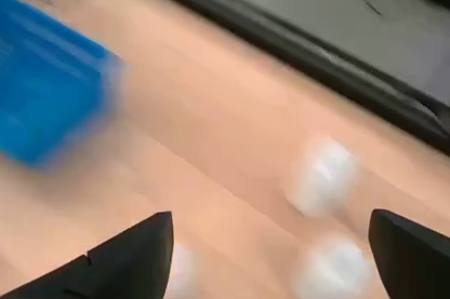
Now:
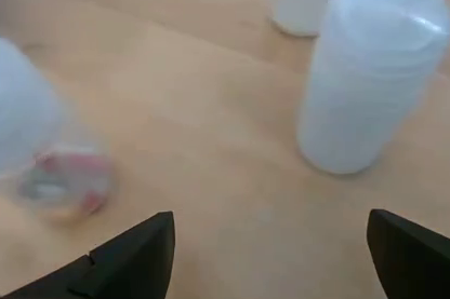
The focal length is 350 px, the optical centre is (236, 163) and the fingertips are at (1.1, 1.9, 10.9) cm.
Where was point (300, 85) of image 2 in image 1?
[298, 247]
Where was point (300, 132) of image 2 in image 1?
[293, 278]
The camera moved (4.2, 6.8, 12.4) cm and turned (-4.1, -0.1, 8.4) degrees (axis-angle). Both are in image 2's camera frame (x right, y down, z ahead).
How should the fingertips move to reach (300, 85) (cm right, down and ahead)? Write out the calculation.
In image 1: (298, 247)
Lens distortion: small
Without the rotation = (298, 247) rotated by (4.1, 0.1, -8.4) degrees = (307, 211)
Disparity in y = 211 - 85 = 126 px
Pixels from centre = 211 - 163 = 48 px
Depth = (focal length * move down - pixels from centre * move ahead) / disparity = (350 * 6.8 - 48 * 12.4) / 126 = (2380 - 595.2) / 126 = 1784.8 / 126 = 14.2 cm
Right of the camera = (x - centre x) * depth / focal length = (300 - 236) * 14.2 / 350 = 2.6 cm
Down from the camera = (y - centre y) * depth / focal length = (85 - 163) * 14.2 / 350 = -3.2 cm
Offset = (right, down, depth) - fingertips = (2.6, -3.2, 14.2) - (1.1, 1.9, 10.9) = (1.5, -5.1, 3.3) cm
Between the fingers? no
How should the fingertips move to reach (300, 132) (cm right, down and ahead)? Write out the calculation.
In image 1: (293, 278)
Lens distortion: small
Without the rotation = (293, 278) rotated by (4.1, 0.1, -8.4) degrees = (307, 242)
Disparity in y = 242 - 132 = 110 px
Pixels from centre = 242 - 163 = 79 px
Depth = (focal length * move down - pixels from centre * move ahead) / disparity = (350 * 6.8 - 79 * 12.4) / 110 = (2380 - 979.6) / 110 = 1400.4 / 110 = 12.7 cm
Right of the camera = (x - centre x) * depth / focal length = (300 - 236) * 12.7 / 350 = 2.3 cm
Down from the camera = (y - centre y) * depth / focal length = (132 - 163) * 12.7 / 350 = -1.1 cm
Offset = (right, down, depth) - fingertips = (2.3, -1.1, 12.7) - (1.1, 1.9, 10.9) = (1.2, -3.0, 1.8) cm
Between the fingers? no
